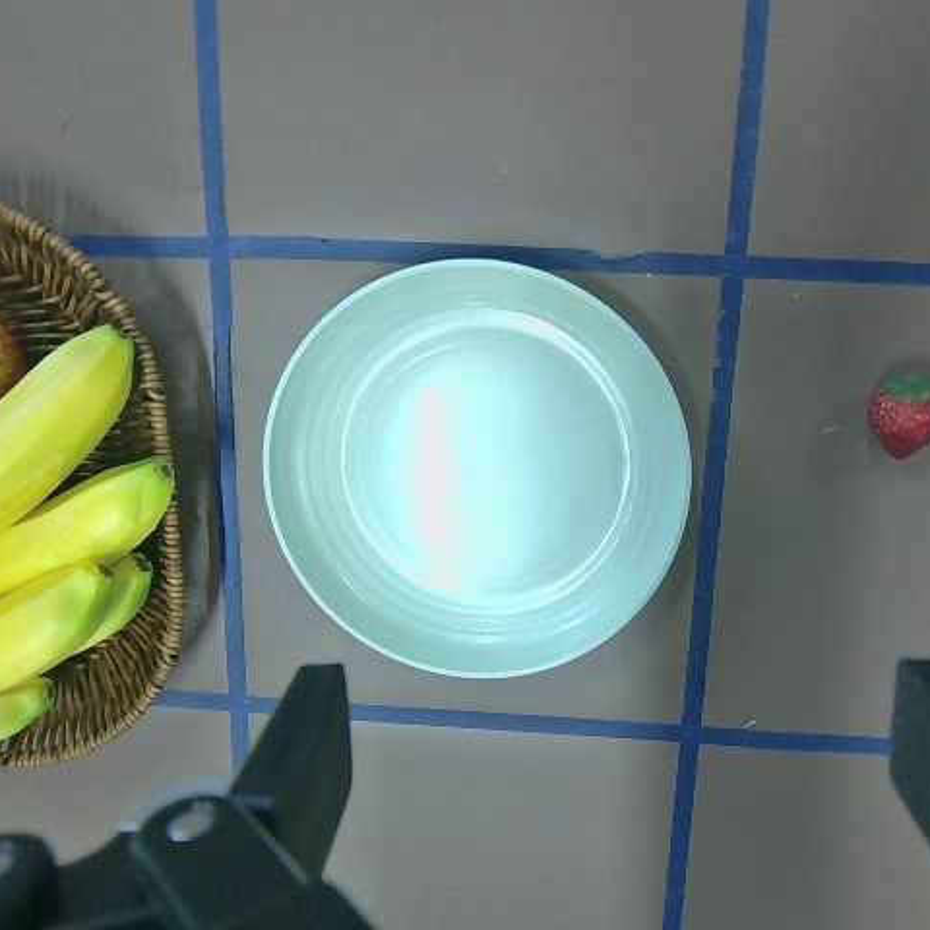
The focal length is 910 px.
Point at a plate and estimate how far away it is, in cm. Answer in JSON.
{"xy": [475, 440], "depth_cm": 42.9}
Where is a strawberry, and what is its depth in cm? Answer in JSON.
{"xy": [907, 407], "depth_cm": 39.4}
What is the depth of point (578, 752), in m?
0.475
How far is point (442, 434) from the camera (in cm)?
42.9
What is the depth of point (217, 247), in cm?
42.2
